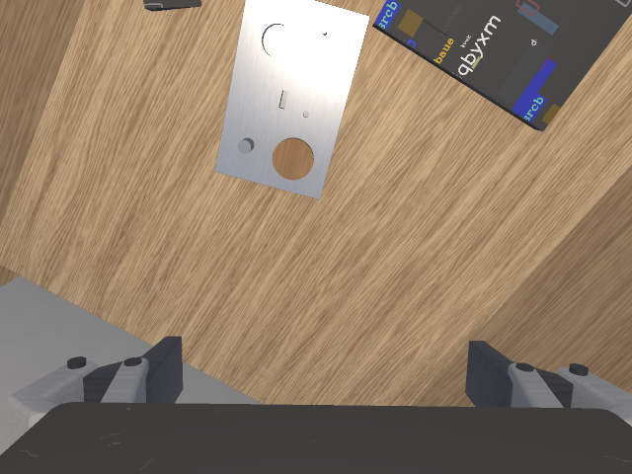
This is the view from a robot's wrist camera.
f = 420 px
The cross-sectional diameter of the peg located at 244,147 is 1.5 centimetres.
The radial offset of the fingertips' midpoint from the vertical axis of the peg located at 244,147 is 9.9 centimetres.
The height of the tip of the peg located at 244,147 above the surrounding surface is 2.0 centimetres.
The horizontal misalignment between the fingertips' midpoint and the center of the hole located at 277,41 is 14.4 centimetres.
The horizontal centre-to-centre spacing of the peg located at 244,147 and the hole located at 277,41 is 11.1 centimetres.
